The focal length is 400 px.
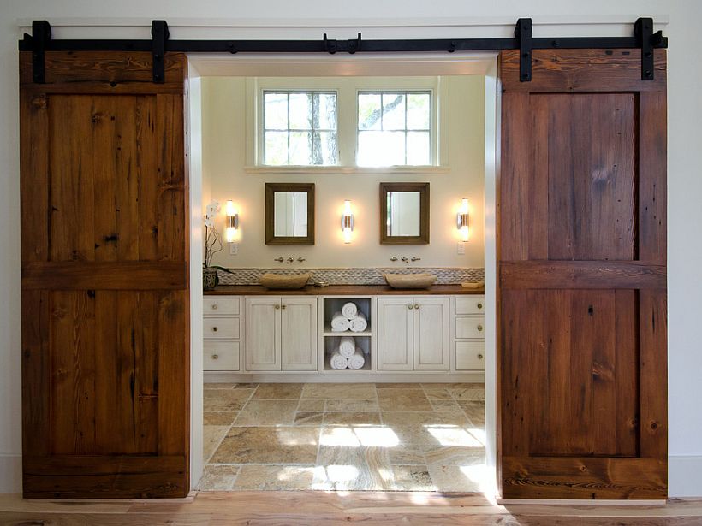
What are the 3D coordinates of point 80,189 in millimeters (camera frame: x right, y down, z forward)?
(-1294, -352, 1891)

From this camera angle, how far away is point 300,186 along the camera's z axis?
4.24 m

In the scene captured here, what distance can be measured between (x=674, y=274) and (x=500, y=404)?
1.06 metres

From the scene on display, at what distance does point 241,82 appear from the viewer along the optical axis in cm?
425

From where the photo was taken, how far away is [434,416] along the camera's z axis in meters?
3.01

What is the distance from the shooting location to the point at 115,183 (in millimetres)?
1893

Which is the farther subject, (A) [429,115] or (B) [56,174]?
(A) [429,115]

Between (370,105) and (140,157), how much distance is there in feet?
9.81

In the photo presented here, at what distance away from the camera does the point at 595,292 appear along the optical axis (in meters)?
1.92

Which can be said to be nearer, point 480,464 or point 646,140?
point 646,140

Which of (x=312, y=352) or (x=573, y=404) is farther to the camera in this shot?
(x=312, y=352)

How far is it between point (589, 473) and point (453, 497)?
25.6 inches

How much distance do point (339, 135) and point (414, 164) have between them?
2.86 ft

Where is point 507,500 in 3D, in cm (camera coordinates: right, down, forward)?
(75, 114, 194)

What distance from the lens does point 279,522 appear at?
181 centimetres

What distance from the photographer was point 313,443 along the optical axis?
2.57 meters

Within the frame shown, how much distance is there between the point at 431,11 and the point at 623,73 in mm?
952

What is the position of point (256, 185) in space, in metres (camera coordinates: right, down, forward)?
(-1.02, -0.84, 4.29)

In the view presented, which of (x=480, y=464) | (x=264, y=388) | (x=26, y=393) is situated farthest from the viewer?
(x=264, y=388)

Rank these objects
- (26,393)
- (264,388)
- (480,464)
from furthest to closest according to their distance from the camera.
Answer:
1. (264,388)
2. (480,464)
3. (26,393)

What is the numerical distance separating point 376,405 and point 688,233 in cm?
230

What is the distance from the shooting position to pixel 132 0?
1.94 meters

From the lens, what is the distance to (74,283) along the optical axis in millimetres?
1888
